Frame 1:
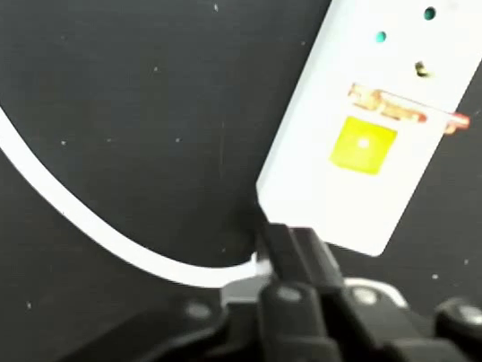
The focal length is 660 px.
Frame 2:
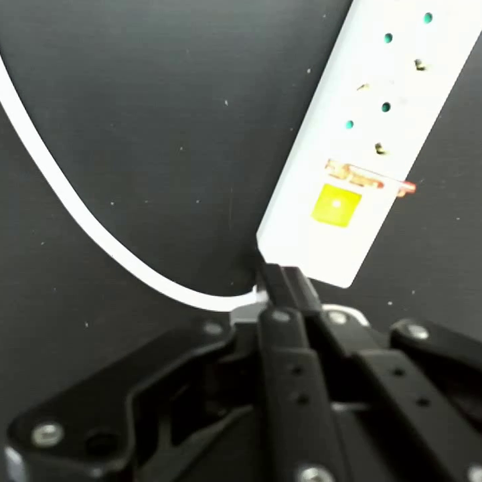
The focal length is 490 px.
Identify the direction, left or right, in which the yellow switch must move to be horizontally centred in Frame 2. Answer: left
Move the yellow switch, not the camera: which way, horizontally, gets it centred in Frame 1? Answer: left
